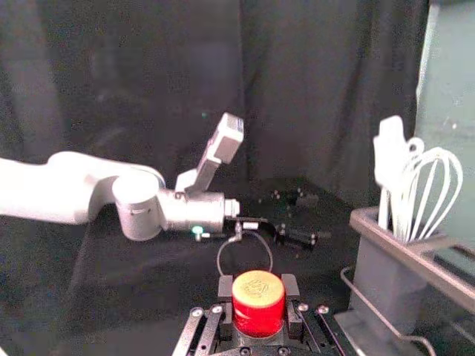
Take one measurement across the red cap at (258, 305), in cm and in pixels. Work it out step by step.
True size ≈ 3.1 cm
Opposite edges: (258, 271), (258, 337)
Size in the image = 337 − 271 = 66 px
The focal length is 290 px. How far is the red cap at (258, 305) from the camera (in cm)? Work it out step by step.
Depth = focal length × true size ÷ size in the image = 290 × 3.1 ÷ 66 = 13.6 cm
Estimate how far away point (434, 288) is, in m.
0.443
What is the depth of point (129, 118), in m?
0.746
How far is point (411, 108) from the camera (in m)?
0.809
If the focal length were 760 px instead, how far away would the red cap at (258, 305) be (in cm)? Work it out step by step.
Depth = focal length × true size ÷ size in the image = 760 × 3.1 ÷ 66 = 35.7 cm
